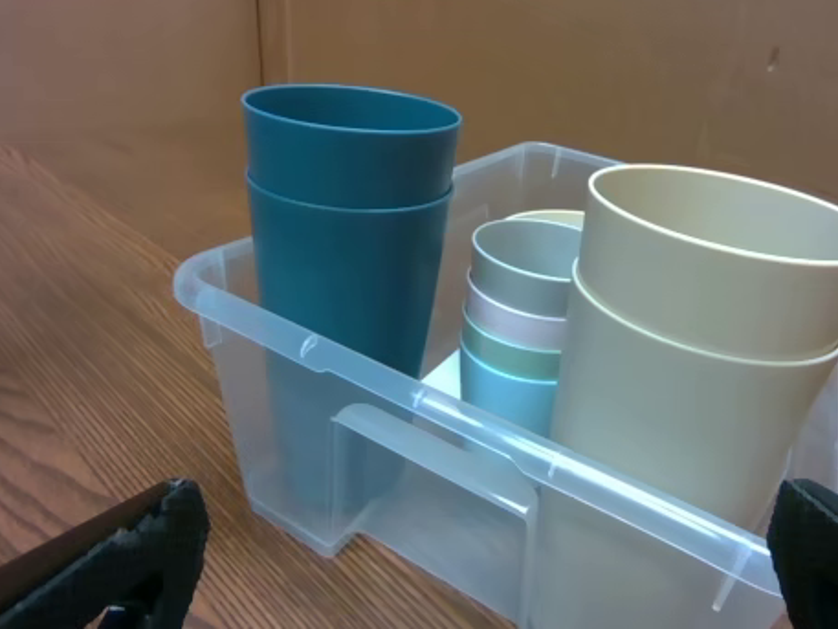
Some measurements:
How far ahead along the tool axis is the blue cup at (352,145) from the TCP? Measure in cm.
The axial distance from the jaws to the blue cup at (352,145) is 14.4 centimeters.

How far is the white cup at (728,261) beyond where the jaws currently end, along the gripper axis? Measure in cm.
The approach-axis offset between the TCP and the white cup at (728,261) is 7.5 centimeters.

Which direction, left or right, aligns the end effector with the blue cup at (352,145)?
The blue cup at (352,145) is positioned to the gripper's left.

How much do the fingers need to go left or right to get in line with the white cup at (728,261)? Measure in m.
Measured left/right from the fingertips, the white cup at (728,261) sits 0.065 meters to the right.

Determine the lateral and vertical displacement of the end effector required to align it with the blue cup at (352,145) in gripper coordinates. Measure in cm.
To center the blue cup at (352,145) on the tool axis, the gripper moves 4.7 centimeters to the left and 3.2 centimeters up.

